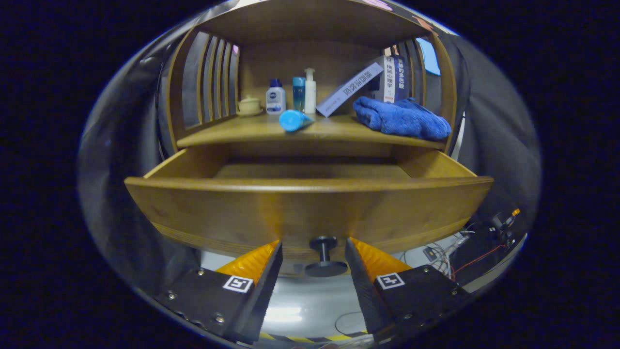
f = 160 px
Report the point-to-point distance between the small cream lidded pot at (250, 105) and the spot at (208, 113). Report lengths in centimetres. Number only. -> 13.7
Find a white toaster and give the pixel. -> White toaster not visible
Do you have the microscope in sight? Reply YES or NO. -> NO
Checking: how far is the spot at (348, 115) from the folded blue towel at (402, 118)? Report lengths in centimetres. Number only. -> 29.4
